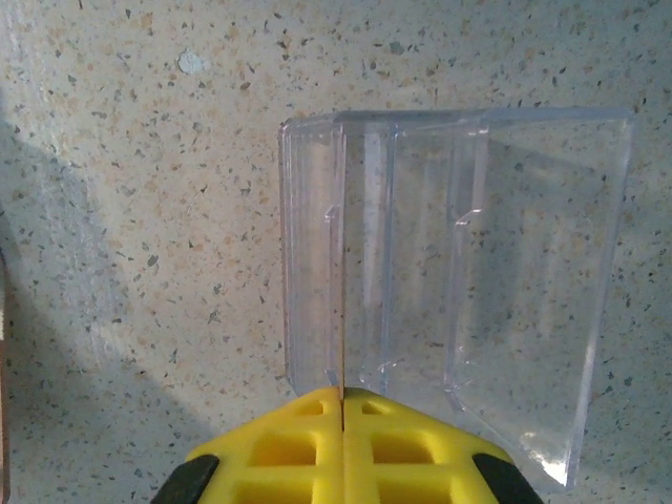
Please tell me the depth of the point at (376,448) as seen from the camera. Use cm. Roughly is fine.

I'd say 7 cm.

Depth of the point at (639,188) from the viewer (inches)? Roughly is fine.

6 in from the camera.

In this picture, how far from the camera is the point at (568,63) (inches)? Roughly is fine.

The depth is 6 in.

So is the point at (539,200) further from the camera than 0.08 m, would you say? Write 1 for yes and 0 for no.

1

